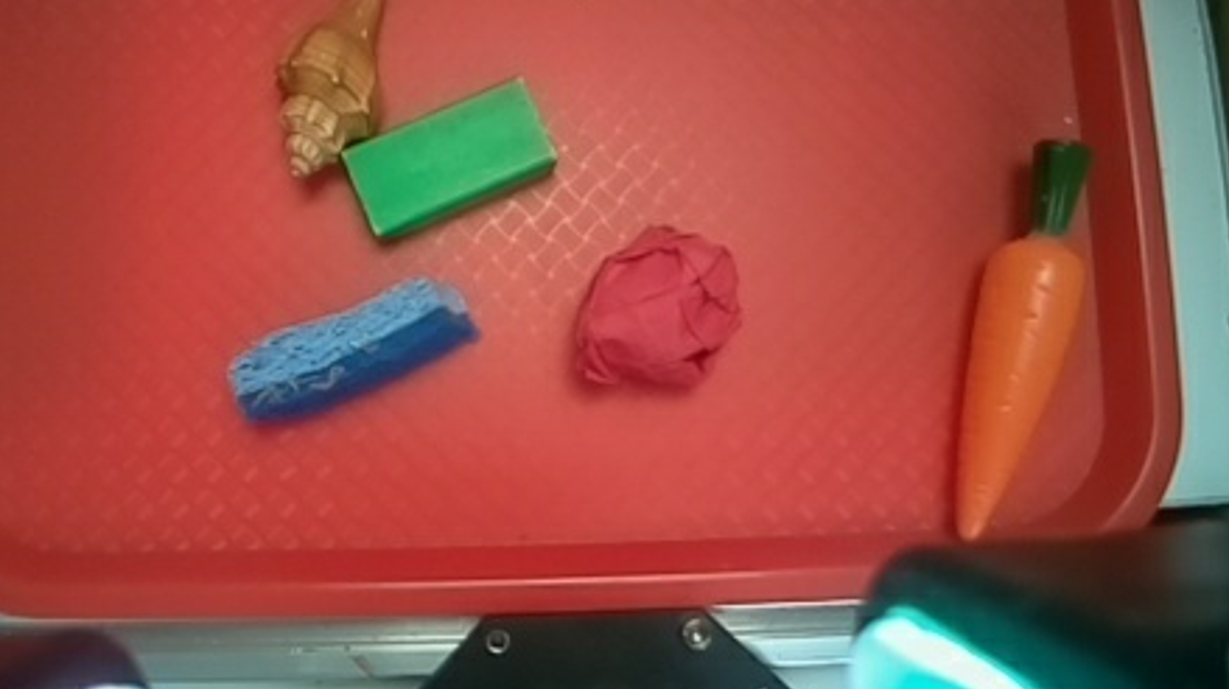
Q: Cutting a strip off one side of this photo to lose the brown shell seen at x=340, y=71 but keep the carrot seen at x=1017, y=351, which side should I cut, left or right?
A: left
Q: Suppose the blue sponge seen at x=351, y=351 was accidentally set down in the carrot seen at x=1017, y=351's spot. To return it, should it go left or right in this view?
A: left
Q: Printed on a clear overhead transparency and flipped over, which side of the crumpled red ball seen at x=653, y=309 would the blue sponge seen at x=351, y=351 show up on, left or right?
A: right
